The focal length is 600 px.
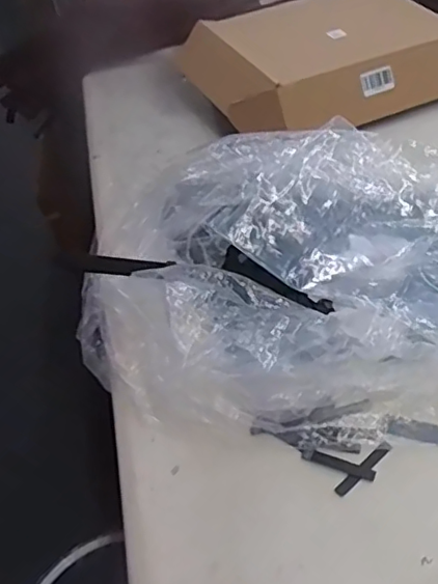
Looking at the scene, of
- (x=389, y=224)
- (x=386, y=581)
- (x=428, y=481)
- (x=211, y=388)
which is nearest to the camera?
(x=386, y=581)

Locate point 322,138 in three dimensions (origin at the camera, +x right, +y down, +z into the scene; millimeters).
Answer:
(113, -166, 637)

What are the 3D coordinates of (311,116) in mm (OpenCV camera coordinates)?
(126, -233, 785)

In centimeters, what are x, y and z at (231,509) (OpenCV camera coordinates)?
(1.2, 16.5, 45.9)

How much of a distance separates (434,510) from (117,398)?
285 mm

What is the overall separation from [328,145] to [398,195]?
0.308 ft

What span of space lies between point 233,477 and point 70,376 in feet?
4.355

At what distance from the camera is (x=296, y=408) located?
0.487 meters

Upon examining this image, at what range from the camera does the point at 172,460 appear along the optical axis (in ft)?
1.634

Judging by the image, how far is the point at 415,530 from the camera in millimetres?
425

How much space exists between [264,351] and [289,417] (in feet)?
0.224

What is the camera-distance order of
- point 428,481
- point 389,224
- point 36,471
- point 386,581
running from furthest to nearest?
point 36,471
point 389,224
point 428,481
point 386,581

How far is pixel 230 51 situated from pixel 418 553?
83.4cm

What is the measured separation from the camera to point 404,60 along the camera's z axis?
818 millimetres

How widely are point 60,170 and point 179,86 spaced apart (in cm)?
51.1

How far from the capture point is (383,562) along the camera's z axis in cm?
41.3

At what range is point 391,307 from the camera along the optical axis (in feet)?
1.547

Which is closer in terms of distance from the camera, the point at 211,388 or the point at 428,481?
the point at 428,481

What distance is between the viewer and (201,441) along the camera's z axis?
50.3cm

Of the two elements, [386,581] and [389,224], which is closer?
[386,581]

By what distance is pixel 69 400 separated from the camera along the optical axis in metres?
1.756

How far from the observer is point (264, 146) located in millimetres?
615
